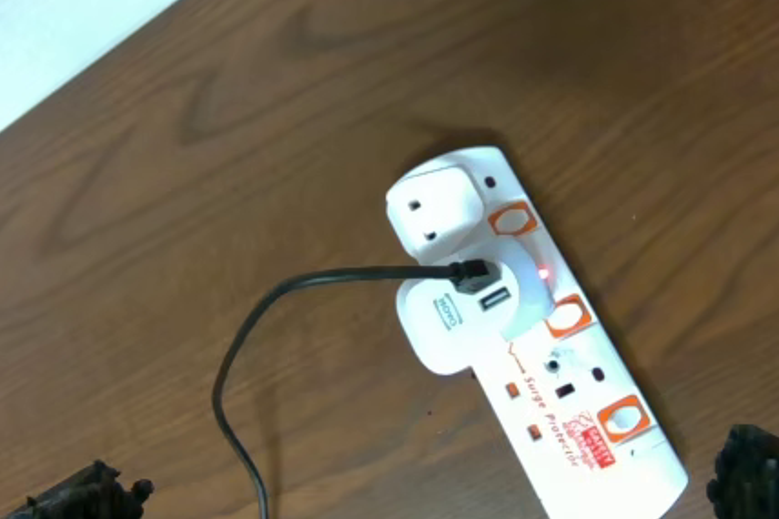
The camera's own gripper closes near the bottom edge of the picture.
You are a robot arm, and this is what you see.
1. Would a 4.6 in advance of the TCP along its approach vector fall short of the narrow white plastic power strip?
Yep
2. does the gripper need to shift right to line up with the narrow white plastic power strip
Yep
